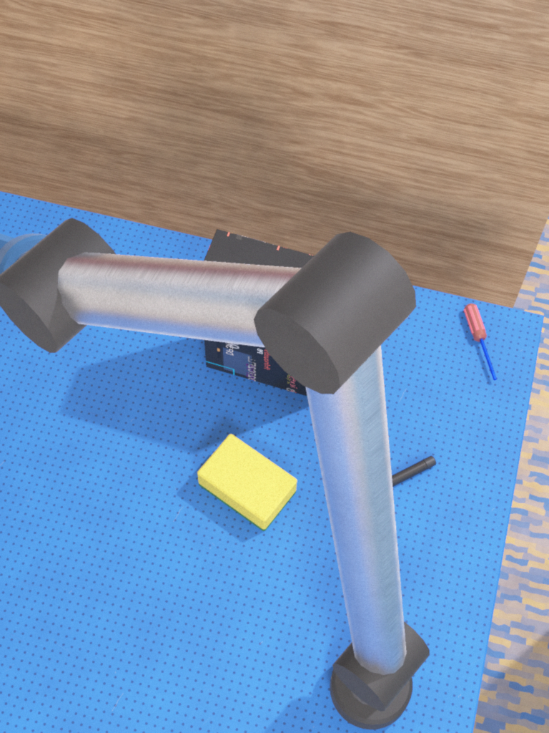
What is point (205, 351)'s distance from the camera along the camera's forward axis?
1.377m

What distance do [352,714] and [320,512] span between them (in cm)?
24.2

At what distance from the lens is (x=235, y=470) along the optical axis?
130.7 centimetres

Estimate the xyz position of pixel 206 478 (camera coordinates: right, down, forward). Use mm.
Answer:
(-78, 130, 1302)

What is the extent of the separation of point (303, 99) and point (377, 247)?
112.1 centimetres

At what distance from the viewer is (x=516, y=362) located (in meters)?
1.425

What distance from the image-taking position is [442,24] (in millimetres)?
1525

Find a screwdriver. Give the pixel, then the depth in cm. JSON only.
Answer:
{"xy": [477, 331], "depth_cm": 142.7}

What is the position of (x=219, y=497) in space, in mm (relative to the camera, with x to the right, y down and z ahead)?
(-64, 153, 1318)

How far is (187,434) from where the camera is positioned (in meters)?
1.369

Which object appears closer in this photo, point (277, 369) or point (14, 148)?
point (277, 369)

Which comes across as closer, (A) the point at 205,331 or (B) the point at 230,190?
(A) the point at 205,331

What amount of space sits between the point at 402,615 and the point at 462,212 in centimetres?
99.1

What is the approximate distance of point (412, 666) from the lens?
1096 mm

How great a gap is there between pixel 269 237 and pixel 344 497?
130.5 centimetres

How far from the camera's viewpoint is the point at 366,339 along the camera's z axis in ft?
2.114

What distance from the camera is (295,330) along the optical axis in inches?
25.05

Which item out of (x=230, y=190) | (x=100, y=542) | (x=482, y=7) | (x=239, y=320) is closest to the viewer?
(x=239, y=320)
